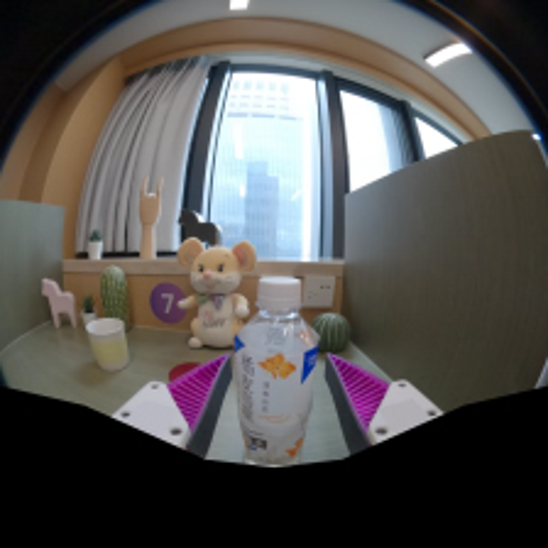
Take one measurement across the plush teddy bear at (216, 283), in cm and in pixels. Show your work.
Physical size ≈ 22.6 cm
Edge pixels: (213, 347), (218, 249)
Size in pixels = √((218 - 213)² + (347 - 249)²) = 98 px
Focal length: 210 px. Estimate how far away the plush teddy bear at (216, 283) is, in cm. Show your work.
Distance = focal length · physical size / size in pixels = 210 · 22.6 / 98 = 48.4 cm
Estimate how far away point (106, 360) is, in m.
0.284
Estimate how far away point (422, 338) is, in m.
0.268
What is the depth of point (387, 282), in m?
0.379
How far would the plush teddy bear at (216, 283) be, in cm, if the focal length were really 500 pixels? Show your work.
Distance = focal length · physical size / size in pixels = 500 · 22.6 / 98 = 115.3 cm
